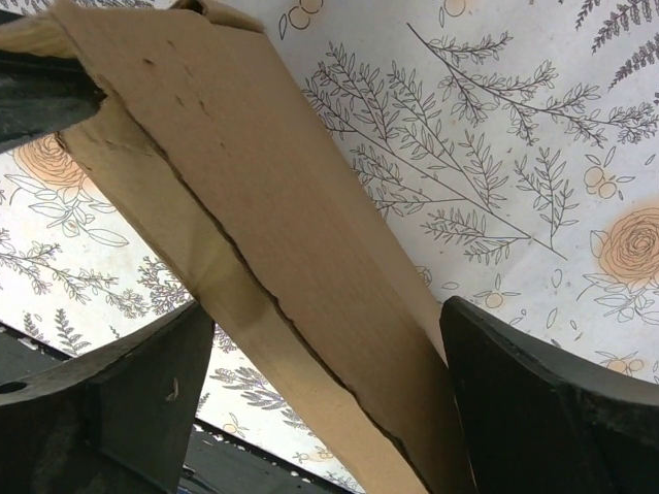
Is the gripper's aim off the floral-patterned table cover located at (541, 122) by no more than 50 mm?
no
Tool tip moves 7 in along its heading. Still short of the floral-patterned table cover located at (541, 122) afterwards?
no
